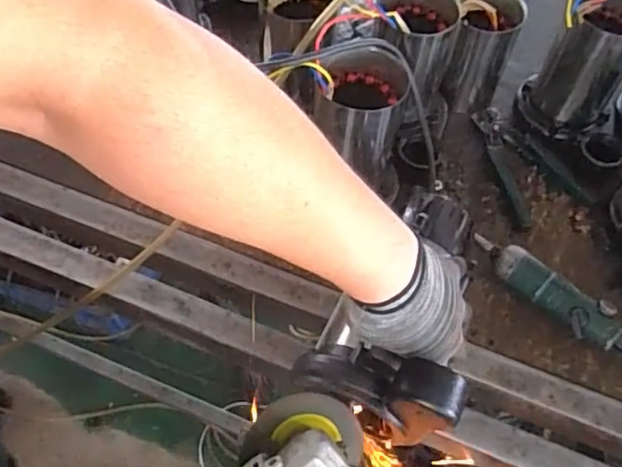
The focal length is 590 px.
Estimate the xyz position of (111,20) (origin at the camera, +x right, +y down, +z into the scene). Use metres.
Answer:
(-0.078, -0.083, 0.236)

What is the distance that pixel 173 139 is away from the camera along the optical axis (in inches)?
10.31

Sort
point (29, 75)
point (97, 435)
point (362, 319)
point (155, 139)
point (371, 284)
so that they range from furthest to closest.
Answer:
point (97, 435) > point (362, 319) > point (371, 284) > point (155, 139) > point (29, 75)

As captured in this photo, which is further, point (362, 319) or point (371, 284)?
point (362, 319)

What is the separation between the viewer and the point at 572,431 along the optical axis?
0.611m

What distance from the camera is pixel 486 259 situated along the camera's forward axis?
26.26 inches

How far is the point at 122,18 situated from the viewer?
9.42 inches

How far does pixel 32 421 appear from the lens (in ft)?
4.292

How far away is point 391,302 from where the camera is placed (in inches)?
16.05

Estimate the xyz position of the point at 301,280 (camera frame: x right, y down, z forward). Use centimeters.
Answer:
(-1.1, 5.1, 64.5)

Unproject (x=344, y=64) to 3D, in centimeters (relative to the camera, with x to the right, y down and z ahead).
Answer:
(3.4, -17.6, 62.6)

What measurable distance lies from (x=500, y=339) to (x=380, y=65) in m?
0.312

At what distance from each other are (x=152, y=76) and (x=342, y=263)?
17.0cm

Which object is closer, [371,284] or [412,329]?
[371,284]

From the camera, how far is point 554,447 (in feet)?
1.842

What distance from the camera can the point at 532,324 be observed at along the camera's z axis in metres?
0.625

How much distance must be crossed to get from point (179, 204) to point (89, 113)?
67 mm

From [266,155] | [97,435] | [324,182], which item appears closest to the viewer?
[266,155]

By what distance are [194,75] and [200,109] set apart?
0.014 meters

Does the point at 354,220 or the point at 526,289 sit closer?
the point at 354,220

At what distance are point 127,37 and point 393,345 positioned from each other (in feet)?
1.014

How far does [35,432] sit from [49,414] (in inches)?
1.77

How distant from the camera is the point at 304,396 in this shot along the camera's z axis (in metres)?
0.498
